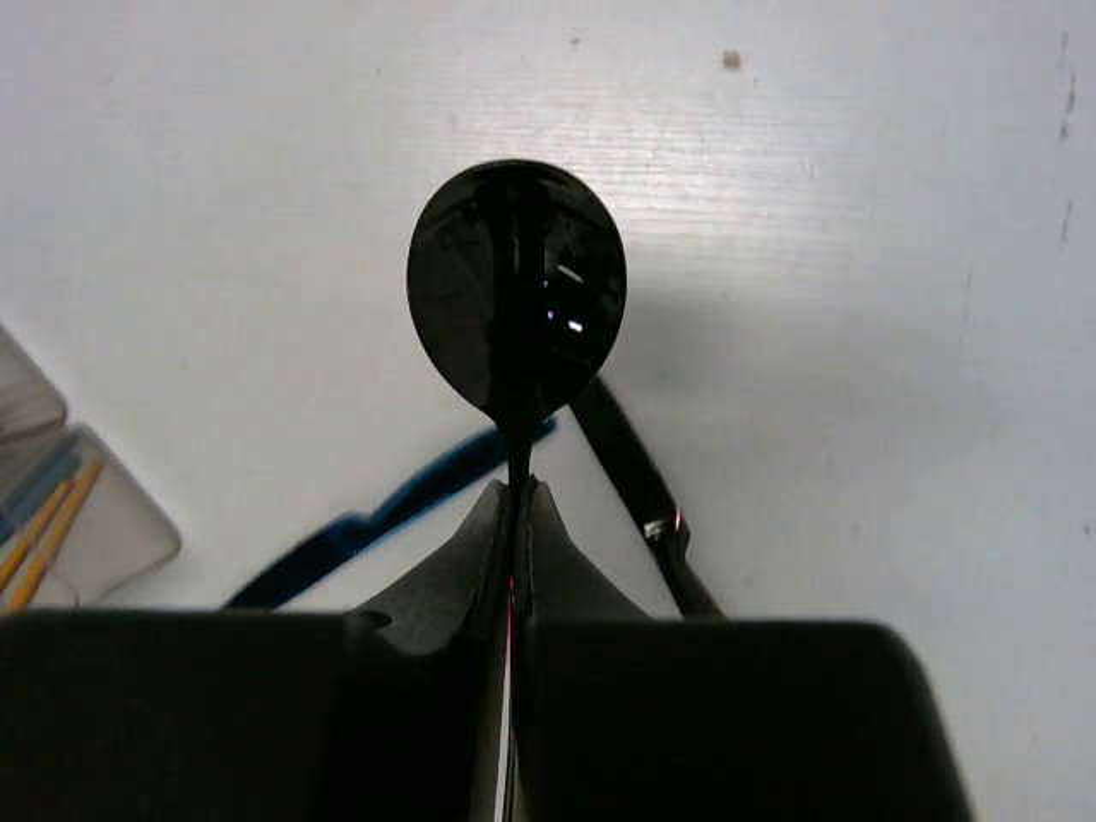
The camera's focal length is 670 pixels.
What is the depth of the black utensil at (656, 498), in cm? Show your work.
True span: about 1.9 cm
Endpoints: (630, 513), (671, 491)
Apparent span = sqrt((671 - 630)^2 + (513 - 491)^2) = 47 px
Distance = focal length * true span / apparent span = 670 * 1.9 / 47 = 27.1 cm
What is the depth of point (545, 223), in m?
0.115
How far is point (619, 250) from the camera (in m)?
0.119
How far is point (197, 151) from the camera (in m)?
0.268
